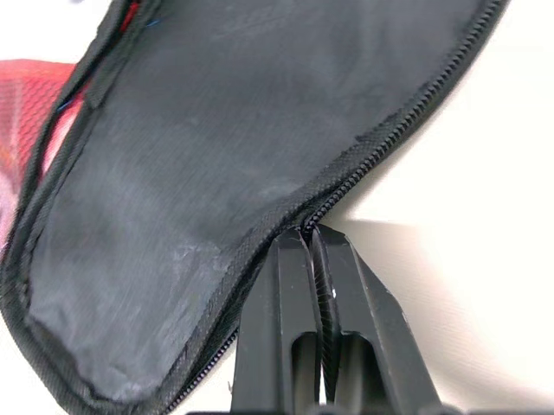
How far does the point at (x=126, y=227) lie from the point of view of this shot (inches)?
Approximately 4.9 inches.
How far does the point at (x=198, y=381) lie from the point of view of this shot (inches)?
Approximately 3.9 inches.
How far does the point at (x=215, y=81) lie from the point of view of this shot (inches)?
Approximately 4.7 inches.
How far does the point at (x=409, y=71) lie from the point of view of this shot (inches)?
Approximately 3.6 inches.
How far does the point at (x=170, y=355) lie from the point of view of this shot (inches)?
Approximately 4.1 inches.
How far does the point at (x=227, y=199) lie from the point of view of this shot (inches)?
Approximately 4.3 inches.
